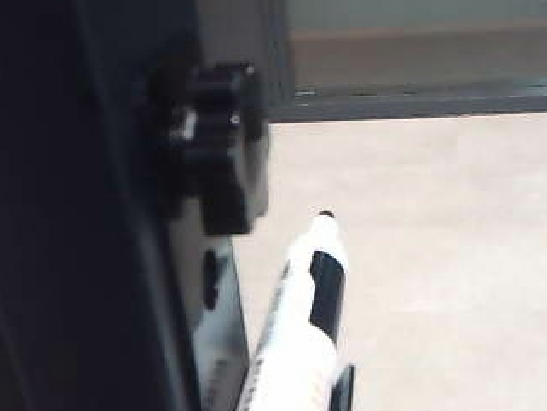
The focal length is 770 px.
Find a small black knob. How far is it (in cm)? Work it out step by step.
Location: (222, 127)
Edge pixels: (213, 67), (228, 232)
Apparent size = sqrt((228 - 213)^2 + (232 - 67)^2) = 166 px
Real size ≈ 2.1 cm
Depth = focal length * real size / apparent size = 770 * 2.1 / 166 = 9.7 cm
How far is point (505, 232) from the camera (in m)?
1.679
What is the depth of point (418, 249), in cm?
164.3
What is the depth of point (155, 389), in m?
0.101
